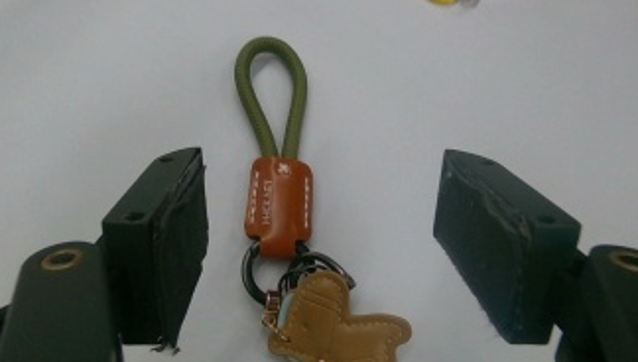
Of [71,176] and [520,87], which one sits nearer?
[71,176]

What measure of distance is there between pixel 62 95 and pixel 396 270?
0.541 feet

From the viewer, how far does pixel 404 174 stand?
0.187m

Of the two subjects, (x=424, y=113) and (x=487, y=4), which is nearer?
(x=424, y=113)

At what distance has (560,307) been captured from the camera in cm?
7.8

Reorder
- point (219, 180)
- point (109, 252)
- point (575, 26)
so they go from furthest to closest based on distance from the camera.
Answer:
point (575, 26) > point (219, 180) > point (109, 252)

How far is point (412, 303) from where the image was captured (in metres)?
0.165

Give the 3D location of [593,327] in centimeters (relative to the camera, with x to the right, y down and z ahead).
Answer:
(4.2, 2.3, 6.7)

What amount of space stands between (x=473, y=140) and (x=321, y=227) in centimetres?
8.2

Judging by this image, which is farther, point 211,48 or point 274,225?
point 211,48

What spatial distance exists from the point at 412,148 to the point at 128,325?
0.145 m

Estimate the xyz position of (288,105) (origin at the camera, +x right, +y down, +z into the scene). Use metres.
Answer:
(-0.014, -0.035, 0.196)

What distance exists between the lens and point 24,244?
15.9 centimetres

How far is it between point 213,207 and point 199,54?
7.9 cm

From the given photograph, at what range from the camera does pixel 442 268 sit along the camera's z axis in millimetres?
172

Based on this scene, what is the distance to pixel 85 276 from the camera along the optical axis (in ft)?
0.220

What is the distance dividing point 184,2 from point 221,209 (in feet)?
0.374

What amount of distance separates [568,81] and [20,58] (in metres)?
0.264

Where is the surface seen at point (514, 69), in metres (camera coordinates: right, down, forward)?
(0.096, -0.055, 0.217)

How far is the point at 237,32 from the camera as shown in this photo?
210 mm

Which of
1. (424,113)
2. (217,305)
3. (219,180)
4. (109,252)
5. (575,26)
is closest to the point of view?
(109,252)

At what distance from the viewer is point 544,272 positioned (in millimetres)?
79

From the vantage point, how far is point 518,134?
0.662 feet
